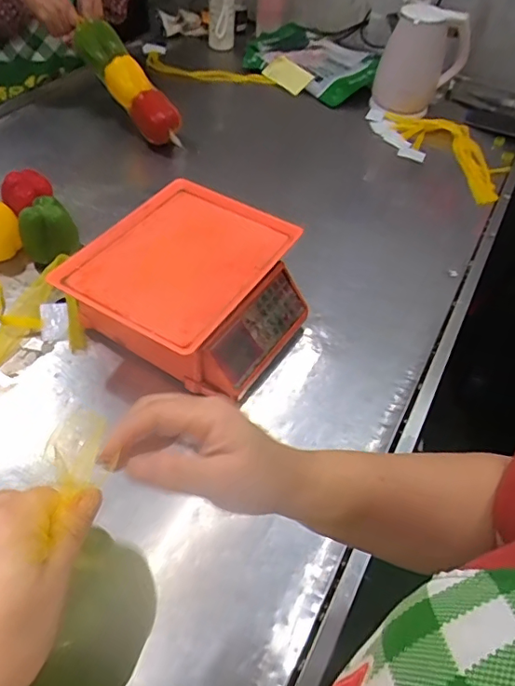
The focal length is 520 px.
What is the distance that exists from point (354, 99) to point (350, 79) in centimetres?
4.5

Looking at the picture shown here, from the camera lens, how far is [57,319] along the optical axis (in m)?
0.797

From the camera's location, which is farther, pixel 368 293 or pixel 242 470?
pixel 368 293

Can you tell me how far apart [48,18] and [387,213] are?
0.860 m

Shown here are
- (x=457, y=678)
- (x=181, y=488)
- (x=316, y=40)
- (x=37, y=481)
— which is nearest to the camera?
(x=457, y=678)

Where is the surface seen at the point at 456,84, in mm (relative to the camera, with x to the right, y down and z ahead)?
(479, -623, 1258)

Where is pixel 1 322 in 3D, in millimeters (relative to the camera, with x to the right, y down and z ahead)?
(-388, -31, 793)

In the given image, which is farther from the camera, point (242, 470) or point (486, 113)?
point (486, 113)

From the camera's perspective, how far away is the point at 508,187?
1.209 m

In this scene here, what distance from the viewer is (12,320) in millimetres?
797

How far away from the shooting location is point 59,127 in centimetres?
124.8

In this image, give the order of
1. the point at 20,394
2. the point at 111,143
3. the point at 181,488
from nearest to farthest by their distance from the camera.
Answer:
the point at 181,488
the point at 20,394
the point at 111,143

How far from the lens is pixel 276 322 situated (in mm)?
767

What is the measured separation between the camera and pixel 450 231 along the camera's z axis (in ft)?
3.494

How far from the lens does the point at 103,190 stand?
1.087 m

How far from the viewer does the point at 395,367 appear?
789 millimetres

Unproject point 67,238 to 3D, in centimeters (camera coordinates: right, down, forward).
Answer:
(-31.5, -17.3, 87.0)

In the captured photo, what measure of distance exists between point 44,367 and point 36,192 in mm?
321

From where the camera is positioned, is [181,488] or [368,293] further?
[368,293]

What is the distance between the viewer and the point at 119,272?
0.717 m

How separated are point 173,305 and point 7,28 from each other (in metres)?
0.976

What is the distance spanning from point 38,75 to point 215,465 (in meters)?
1.327

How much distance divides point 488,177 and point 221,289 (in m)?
0.681
